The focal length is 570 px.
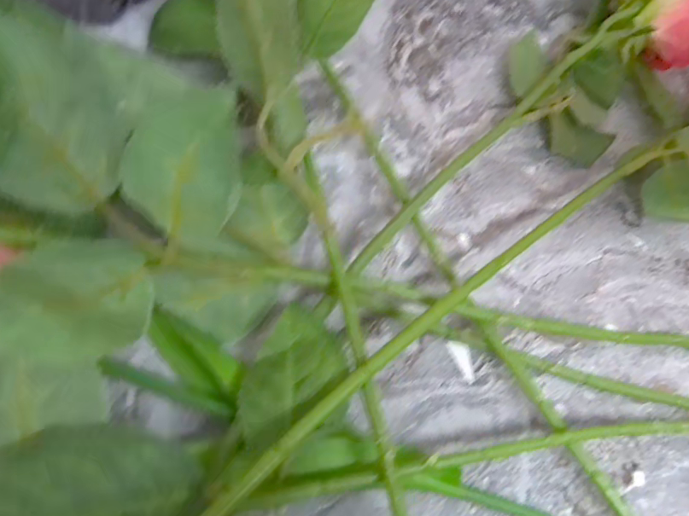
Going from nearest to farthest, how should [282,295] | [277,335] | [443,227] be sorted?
[277,335] < [282,295] < [443,227]

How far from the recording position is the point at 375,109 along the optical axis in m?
0.27

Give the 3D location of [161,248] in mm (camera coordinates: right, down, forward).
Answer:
(-52, -1, 194)

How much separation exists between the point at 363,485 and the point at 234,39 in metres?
0.14

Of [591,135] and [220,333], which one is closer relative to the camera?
[220,333]

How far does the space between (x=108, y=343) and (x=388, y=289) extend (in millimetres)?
96

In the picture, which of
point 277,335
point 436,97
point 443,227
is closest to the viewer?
point 277,335

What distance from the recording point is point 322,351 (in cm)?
19.0

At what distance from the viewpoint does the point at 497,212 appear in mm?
258

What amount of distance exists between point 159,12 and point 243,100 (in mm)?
53

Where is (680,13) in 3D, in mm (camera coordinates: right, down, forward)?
(187, -130, 301)

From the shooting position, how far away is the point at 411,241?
24.3 cm

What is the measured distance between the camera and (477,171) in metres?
0.27

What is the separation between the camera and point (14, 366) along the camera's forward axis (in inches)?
6.38

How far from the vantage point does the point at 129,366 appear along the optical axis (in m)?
0.19

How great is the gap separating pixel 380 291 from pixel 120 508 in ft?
0.36

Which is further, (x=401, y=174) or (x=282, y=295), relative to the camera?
(x=401, y=174)

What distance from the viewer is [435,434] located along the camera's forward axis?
20.8 centimetres

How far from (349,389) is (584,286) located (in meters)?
0.13

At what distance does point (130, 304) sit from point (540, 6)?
0.27 m

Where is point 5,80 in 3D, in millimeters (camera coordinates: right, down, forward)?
(-86, -43, 188)

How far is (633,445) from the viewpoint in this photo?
222 mm

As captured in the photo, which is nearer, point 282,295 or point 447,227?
point 282,295
